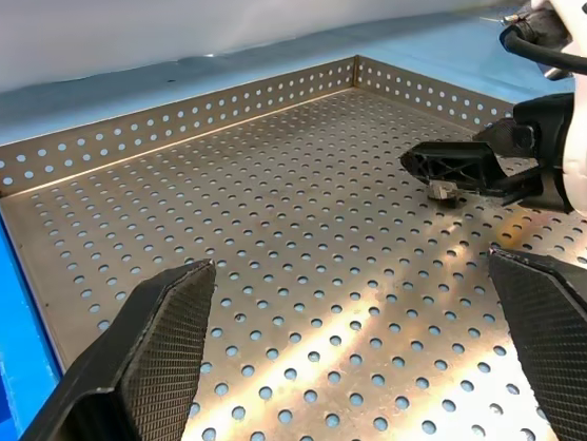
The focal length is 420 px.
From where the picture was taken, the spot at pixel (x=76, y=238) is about 29 cm away.
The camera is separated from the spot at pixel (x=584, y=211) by 21 cm.
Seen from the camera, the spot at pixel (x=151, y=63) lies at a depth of 63 cm.
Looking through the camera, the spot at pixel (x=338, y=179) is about 34 cm away.
